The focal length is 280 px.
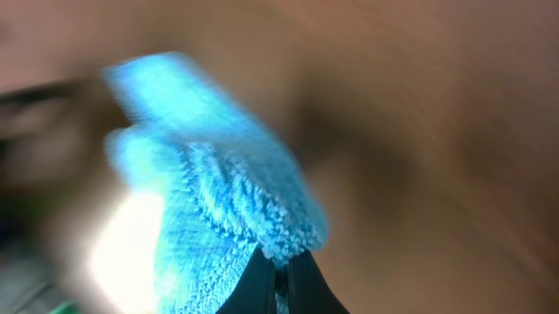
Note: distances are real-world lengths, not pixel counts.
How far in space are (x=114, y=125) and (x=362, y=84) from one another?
0.29 m

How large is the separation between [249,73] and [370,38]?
5.75 inches

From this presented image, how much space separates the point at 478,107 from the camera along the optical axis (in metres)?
0.32

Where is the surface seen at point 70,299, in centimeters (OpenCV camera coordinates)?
(-22.7, 15.8, 30.8)

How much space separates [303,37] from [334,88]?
0.229 ft

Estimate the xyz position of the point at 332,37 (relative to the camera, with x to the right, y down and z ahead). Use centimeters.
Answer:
(6.4, -13.6, 32.6)

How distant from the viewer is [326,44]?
326mm

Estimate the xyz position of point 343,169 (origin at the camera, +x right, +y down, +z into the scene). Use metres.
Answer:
(0.075, 0.015, 0.318)

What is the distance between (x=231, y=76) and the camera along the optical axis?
325mm

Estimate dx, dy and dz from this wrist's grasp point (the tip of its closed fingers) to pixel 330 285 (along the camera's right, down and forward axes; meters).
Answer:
(0.060, 0.109, 0.217)

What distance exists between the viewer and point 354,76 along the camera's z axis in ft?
1.06

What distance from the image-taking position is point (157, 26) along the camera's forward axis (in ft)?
1.08

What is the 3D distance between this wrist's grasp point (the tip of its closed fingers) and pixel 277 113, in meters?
0.24

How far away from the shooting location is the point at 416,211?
31.5 cm

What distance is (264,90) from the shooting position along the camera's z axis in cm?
32.4

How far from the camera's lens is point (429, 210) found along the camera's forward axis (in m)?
0.32

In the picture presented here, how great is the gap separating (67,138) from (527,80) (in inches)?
20.90

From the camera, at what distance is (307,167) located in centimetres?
31.9

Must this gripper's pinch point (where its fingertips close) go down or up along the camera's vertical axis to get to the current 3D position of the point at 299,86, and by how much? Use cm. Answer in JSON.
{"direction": "up", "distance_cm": 11.4}

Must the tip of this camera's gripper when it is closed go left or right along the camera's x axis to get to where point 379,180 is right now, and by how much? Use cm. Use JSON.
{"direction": "right", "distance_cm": 11.5}

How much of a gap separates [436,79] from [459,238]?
0.18 metres

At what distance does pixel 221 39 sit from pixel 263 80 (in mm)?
69
